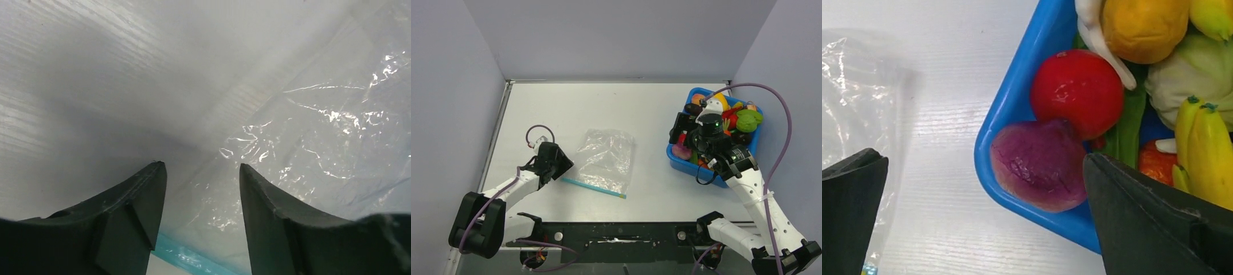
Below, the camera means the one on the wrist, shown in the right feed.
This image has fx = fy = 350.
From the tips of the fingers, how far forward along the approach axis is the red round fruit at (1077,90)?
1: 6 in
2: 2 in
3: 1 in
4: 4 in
4: 4 in
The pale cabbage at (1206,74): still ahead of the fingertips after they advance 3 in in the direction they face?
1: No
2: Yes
2: Yes
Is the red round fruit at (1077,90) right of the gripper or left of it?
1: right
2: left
1: right
